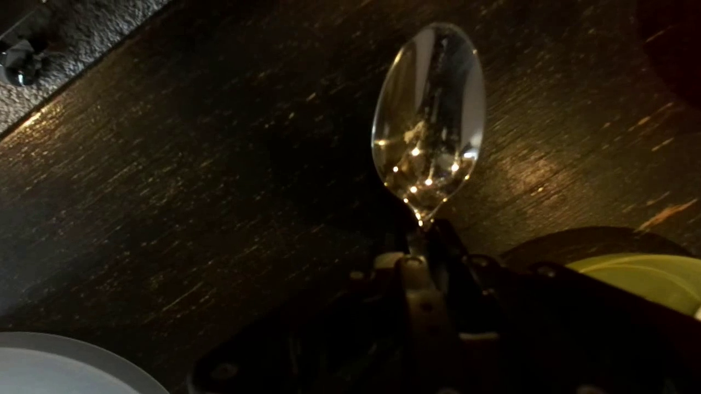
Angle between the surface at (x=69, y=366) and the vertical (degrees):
30
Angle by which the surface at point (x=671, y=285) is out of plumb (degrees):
87
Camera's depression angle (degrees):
72
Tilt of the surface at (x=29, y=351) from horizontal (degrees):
79
